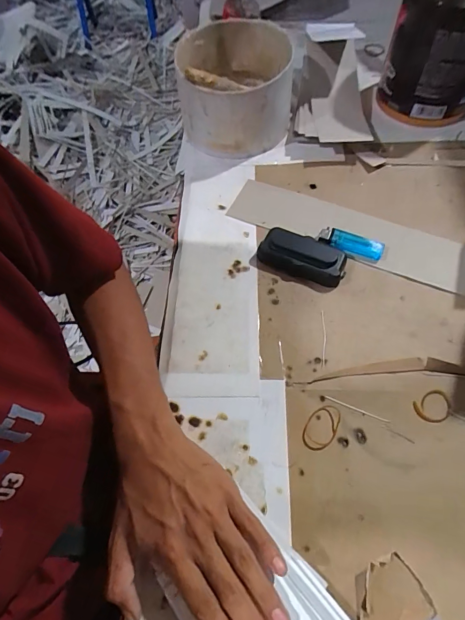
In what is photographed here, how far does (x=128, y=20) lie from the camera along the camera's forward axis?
205.7 cm

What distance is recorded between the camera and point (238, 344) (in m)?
0.414

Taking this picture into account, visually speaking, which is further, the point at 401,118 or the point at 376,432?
the point at 401,118

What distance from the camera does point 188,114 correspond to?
536 millimetres

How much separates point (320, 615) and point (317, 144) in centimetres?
56.2

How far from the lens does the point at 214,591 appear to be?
0.276 meters

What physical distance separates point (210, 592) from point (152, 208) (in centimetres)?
132.0

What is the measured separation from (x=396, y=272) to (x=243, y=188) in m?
0.239

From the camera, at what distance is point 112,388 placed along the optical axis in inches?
13.84

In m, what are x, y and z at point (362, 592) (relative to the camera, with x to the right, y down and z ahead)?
(0.109, 0.237, 0.305)

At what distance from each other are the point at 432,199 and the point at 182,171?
14.43 inches

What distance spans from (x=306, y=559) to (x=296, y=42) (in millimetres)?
958

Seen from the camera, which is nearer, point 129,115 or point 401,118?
point 401,118

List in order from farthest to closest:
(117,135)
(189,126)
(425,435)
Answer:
(117,135), (189,126), (425,435)

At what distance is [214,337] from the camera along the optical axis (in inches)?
16.54

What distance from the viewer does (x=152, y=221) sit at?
138.6 cm

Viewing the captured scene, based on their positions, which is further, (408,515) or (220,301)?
(220,301)

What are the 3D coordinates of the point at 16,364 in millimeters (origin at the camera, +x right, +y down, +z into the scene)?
(-170, 43, 285)

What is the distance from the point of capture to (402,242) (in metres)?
0.470

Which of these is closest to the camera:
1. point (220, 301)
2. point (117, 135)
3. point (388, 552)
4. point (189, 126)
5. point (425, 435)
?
point (388, 552)

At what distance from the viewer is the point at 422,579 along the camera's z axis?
0.305m

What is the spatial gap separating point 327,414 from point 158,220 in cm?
117.1

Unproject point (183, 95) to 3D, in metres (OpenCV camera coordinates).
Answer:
(-0.069, -0.306, 0.520)
